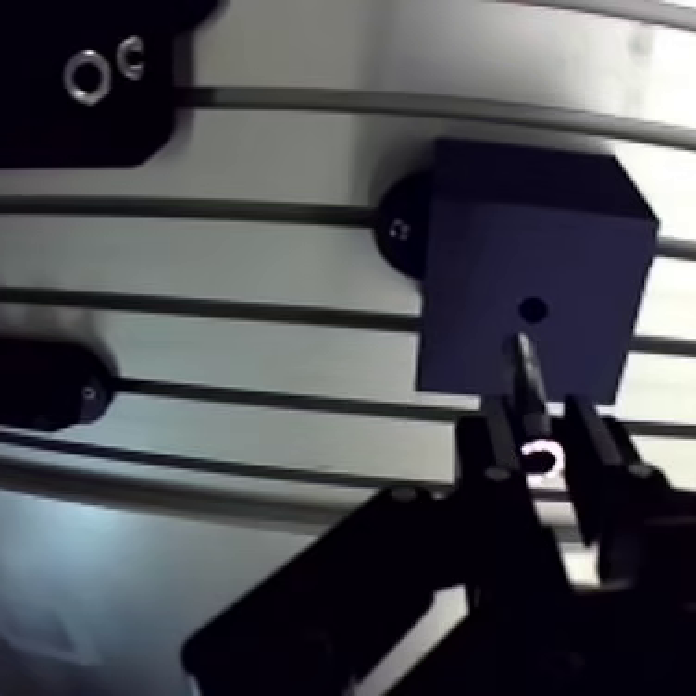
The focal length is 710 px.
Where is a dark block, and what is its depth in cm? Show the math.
Location: (543, 223)
Edge pixels: (427, 264), (643, 283)
Size in pixels = sqrt((643 - 427)^2 + (283 - 264)^2) = 217 px
Actual size: about 7.2 cm
Depth = focal length * actual size / size in pixels = 710 * 7.2 / 217 = 23.6 cm
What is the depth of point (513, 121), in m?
0.28
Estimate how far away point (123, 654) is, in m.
0.48
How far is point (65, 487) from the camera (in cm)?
38.8
